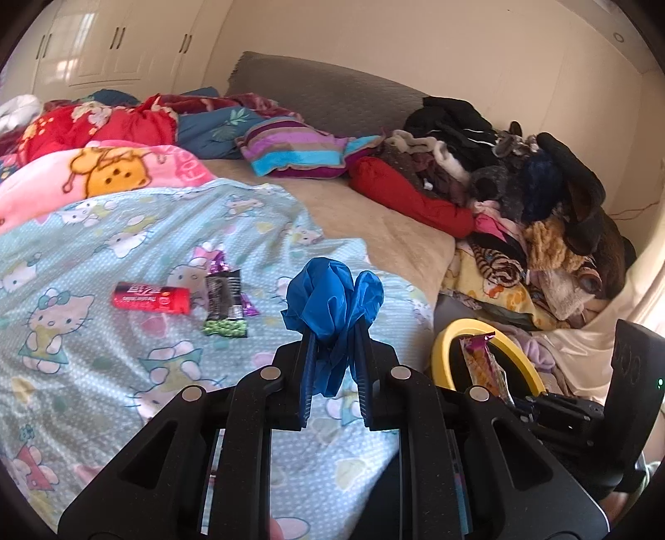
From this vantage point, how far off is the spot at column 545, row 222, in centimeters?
It's roughly 69.0 centimeters from the lens.
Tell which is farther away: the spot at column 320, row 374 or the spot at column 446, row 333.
The spot at column 446, row 333, it's more distant.
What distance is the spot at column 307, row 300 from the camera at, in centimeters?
About 10.8 centimeters from the camera.
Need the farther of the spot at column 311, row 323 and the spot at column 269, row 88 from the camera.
The spot at column 269, row 88 is further.
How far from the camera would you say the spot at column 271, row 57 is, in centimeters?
Estimated at 155.6 centimeters.
